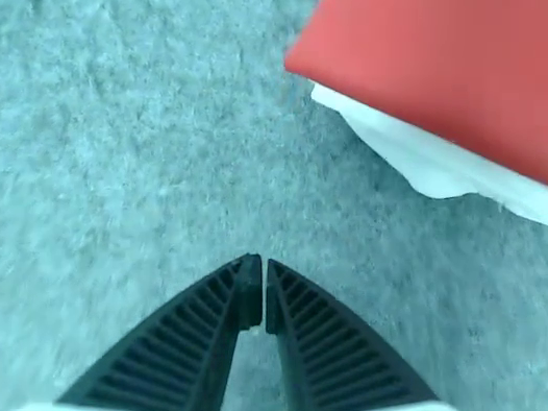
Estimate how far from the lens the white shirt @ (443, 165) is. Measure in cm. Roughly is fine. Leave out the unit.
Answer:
15
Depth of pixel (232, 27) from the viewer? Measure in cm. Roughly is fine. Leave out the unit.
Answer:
21
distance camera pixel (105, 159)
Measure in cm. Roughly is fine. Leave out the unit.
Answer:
22
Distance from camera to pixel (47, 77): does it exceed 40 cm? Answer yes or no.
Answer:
No
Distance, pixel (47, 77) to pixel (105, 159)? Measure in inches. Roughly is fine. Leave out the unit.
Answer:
2
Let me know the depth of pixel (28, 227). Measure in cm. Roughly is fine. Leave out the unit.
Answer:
22
